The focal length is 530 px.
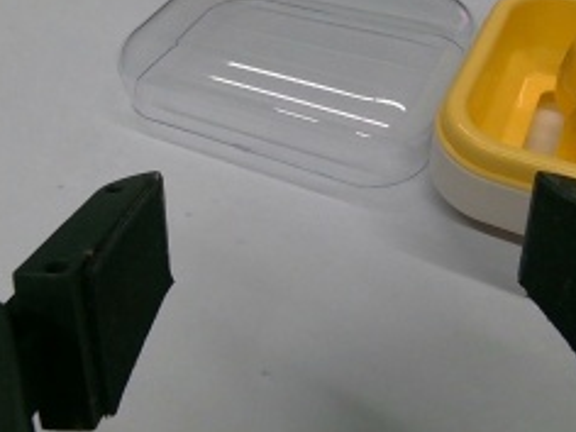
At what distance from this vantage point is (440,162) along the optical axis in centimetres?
15.6

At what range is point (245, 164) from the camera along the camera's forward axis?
0.19 meters

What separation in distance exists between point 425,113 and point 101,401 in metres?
0.16

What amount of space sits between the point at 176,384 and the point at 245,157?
84mm

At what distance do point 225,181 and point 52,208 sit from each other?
0.06m

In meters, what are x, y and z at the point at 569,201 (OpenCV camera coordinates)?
(0.045, -0.002, 0.083)

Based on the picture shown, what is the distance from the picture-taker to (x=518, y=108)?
18.4 centimetres

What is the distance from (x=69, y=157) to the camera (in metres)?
0.20

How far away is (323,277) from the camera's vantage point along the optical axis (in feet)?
0.54

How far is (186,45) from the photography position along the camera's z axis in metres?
0.24

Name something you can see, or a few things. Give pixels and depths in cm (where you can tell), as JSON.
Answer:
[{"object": "soap dish", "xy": [501, 86], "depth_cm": 18.3}, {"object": "clear plastic lid", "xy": [301, 64]}]

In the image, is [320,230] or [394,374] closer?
[394,374]

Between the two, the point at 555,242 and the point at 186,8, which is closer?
the point at 555,242

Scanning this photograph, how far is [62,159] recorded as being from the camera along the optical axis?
0.20 m

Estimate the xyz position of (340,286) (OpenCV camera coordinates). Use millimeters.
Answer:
(16, 21, 161)

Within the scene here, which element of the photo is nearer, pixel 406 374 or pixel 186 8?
pixel 406 374

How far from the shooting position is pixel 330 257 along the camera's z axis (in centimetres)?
16.7

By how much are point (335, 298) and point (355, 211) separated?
3.3 cm
